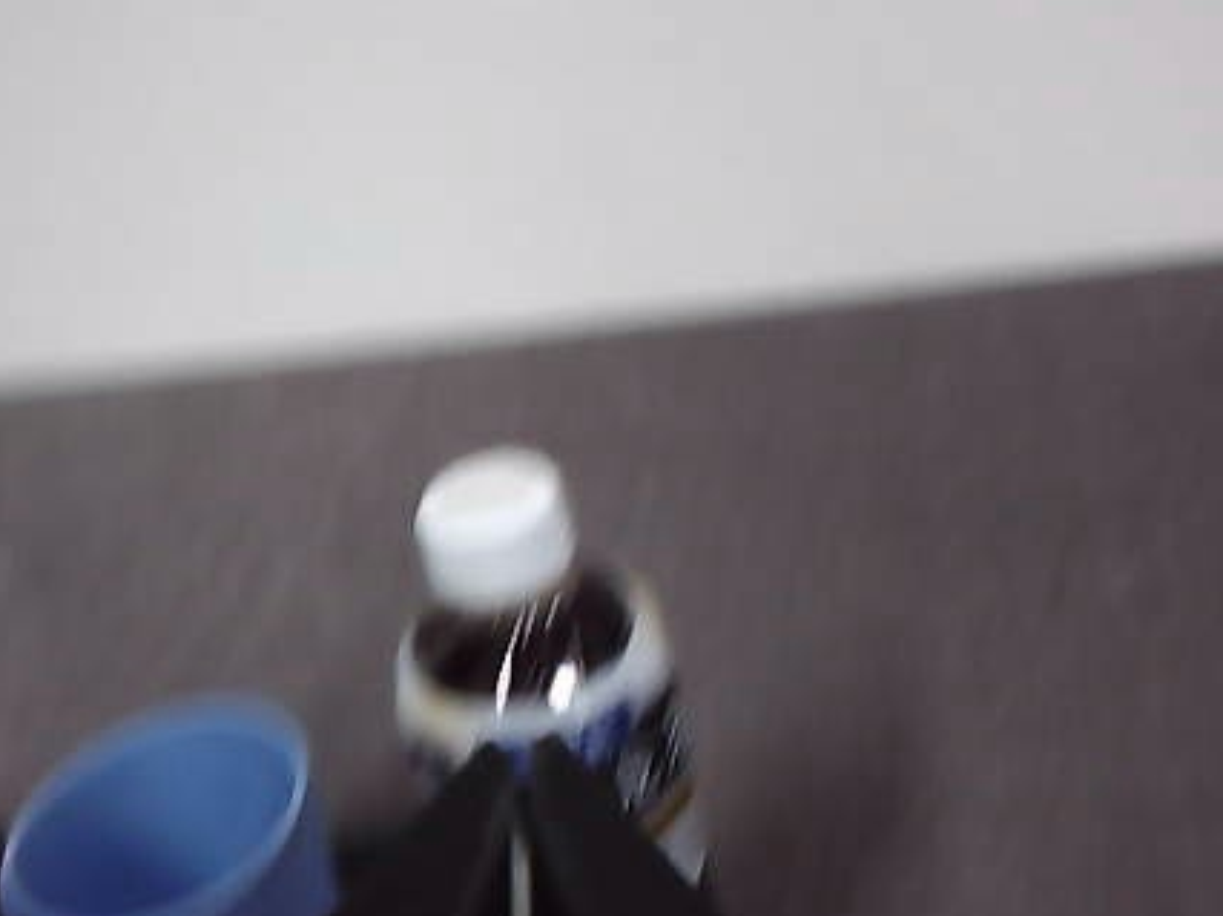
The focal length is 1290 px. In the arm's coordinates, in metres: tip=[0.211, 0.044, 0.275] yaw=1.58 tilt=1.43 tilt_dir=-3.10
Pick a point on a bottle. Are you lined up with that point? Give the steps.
Bottle: pixel (538, 641)
Spot straight below the gripper: below the image
Offset right in the image ≈ -0.014 m
Offset up in the image ≈ 0.123 m
Image right, in the arm's axes = (cos(yaw), sin(yaw)) = (cos(1.58), sin(1.58)) = (-0.009, 1.000)
Image up, in the arm's axes = (-sin(yaw), cos(yaw)) = (-1.000, -0.009)
Move = offset right * image right + offset up * image up = -0.014 * (-0.009, 1.000) + 0.123 * (-1.000, -0.009) = (-0.123, -0.015) m
New position = tip + move = (0.211, 0.044) + (-0.123, -0.015) = (0.088, 0.029) m
Distance to move = sqrt((-0.123)^2 + (-0.015)^2) = 0.124 m
Lined up (within 0.02 m)? 0.124 >= 0.02, so no
